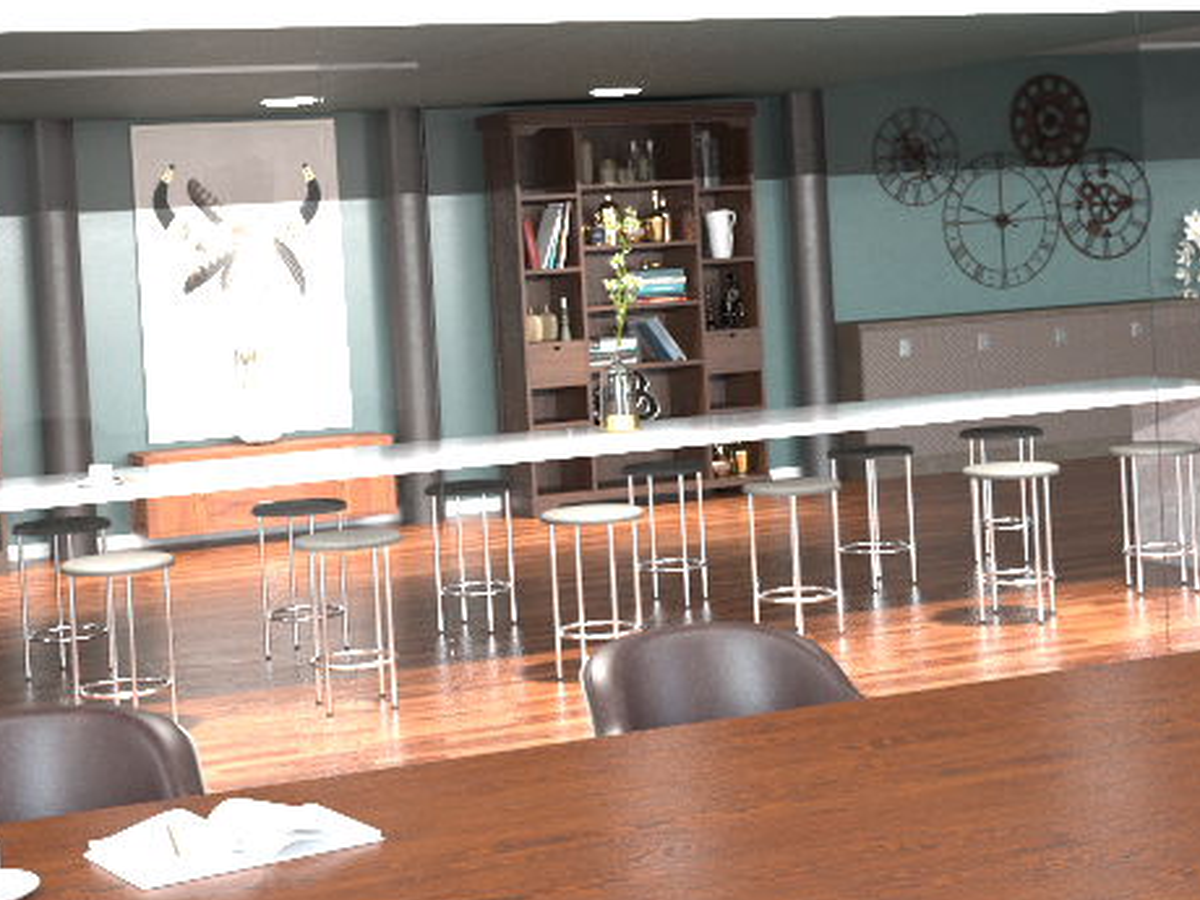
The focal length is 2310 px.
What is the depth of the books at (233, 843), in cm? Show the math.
Edge pixels: (94, 864), (345, 815)
Actual size: about 28.5 cm
Apparent size = sqrt((345 - 94)^2 + (864 - 815)^2) = 256 px
Depth = focal length * actual size / apparent size = 2310 * 28.5 / 256 = 257.2 cm
